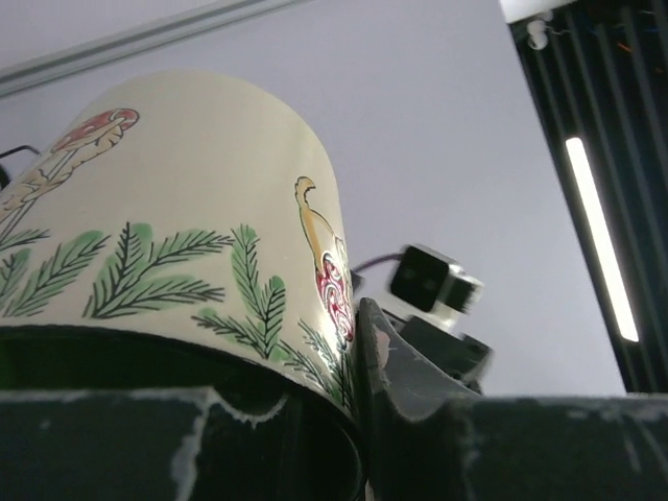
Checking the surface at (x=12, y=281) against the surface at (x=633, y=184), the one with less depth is the surface at (x=12, y=281).
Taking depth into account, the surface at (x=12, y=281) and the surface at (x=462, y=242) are 76.5 cm apart.
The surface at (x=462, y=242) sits 78.8 cm from the camera.
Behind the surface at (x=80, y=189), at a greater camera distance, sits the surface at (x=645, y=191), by 239.5 cm.
